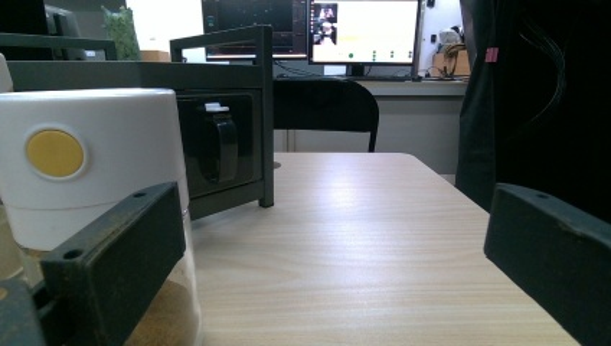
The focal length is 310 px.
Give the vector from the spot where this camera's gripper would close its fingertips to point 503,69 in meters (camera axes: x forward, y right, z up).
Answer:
(1.100, 0.765, 0.409)

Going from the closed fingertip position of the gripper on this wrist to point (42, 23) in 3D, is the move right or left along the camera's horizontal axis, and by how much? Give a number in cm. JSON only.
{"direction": "left", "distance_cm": 104.8}

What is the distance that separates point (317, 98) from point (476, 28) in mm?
721

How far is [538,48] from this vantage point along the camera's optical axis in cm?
117.1

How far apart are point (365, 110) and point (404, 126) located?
0.71 metres

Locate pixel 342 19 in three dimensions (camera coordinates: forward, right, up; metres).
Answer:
(1.746, 0.209, 0.858)

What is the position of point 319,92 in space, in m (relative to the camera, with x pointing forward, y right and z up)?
(1.021, 0.047, 0.261)

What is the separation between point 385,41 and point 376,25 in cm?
9.8

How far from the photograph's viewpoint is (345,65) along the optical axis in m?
1.82

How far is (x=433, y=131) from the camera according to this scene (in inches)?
64.85

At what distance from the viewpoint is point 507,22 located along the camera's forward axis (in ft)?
3.83

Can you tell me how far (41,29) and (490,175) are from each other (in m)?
1.89

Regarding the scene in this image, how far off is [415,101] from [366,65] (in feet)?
1.28

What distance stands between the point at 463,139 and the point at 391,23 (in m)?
0.81

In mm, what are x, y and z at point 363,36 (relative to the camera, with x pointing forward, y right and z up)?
(1762, 333, 768)

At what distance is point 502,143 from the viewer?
1.27 m

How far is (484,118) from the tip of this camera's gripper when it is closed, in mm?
1365

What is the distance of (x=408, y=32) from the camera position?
173.0 cm

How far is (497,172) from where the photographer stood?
1.29 meters

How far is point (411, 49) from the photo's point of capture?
175.5 centimetres

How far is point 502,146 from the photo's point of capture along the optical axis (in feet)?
4.18
